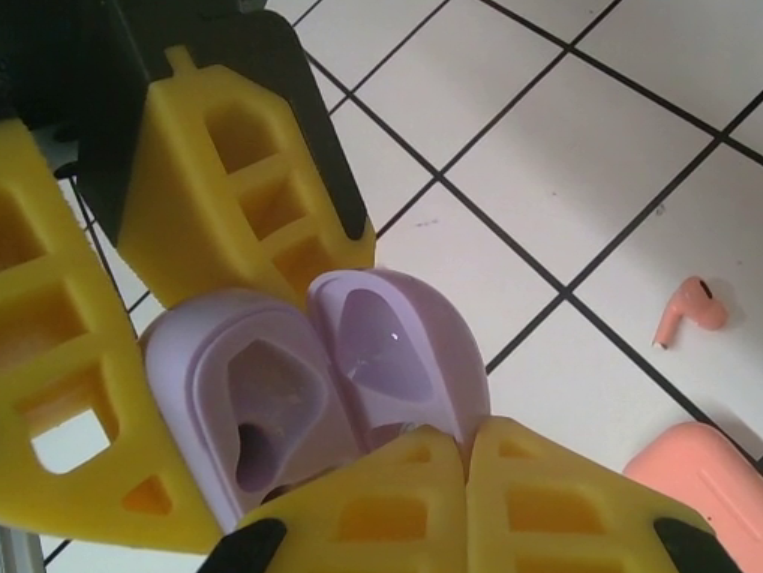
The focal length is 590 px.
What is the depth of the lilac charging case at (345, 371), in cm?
7.7
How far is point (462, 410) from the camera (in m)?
0.082
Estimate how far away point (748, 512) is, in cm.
18.8
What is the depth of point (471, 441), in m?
0.082
